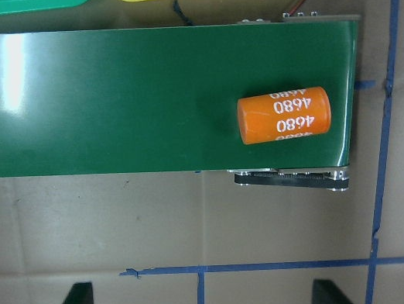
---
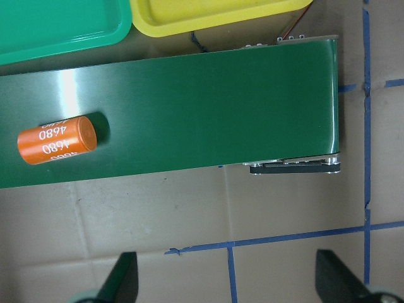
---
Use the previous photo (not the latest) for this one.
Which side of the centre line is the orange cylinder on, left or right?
right
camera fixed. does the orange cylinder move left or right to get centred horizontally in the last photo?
right
